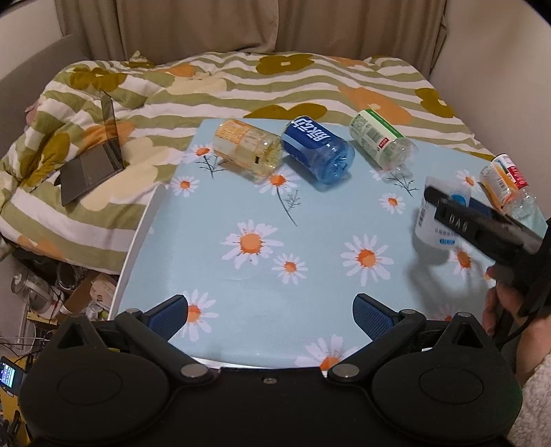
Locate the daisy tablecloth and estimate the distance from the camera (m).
[262, 213], 0.31 meters
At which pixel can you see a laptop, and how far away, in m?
[93, 162], 0.64 meters
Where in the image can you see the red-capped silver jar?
The camera can't see the red-capped silver jar from here.
